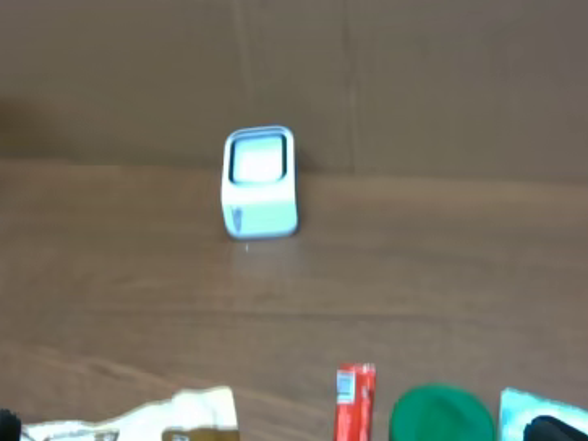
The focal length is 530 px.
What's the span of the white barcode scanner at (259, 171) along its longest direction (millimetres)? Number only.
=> 143
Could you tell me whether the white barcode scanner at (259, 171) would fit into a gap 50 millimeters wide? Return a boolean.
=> false
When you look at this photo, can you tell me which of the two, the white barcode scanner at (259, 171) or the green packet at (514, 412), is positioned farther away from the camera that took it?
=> white barcode scanner
